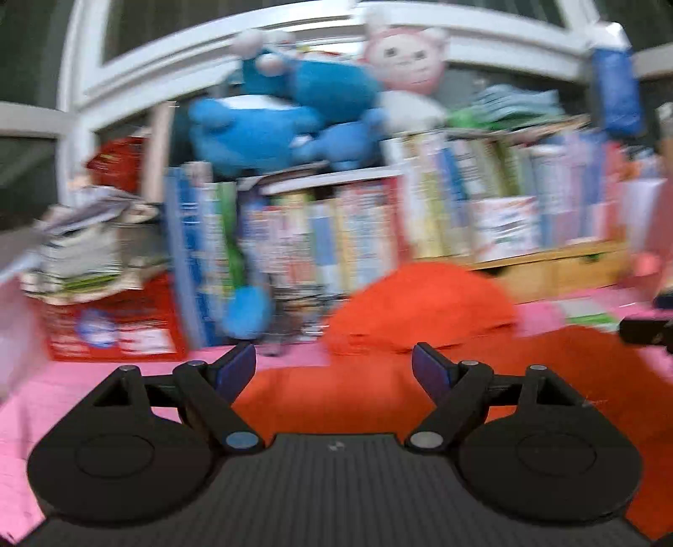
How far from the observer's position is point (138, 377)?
0.082 metres

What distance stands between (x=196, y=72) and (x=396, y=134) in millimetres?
456

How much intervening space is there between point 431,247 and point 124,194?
49.0cm

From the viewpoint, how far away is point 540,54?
0.505 m

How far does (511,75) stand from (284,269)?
2.219ft

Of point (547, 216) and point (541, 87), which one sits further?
point (541, 87)

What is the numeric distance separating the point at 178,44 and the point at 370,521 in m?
0.784

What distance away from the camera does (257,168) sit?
1.432ft

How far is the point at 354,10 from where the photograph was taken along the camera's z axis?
0.476 m

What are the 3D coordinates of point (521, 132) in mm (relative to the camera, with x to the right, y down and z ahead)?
(328, -247, 442)

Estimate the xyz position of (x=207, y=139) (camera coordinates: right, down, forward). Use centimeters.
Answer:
(-18.7, -19.5, 40.7)

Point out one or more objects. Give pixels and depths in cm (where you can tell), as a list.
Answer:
- orange hooded jacket (420, 311): 39.1 cm
- red box (117, 324): 42.2 cm
- pink blanket (63, 391)

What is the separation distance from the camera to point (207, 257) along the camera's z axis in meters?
0.428

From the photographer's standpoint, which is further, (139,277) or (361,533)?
(139,277)

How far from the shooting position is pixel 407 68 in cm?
45.7

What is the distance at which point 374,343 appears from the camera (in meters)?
0.343

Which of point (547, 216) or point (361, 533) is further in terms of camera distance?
point (547, 216)

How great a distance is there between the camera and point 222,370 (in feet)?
0.358
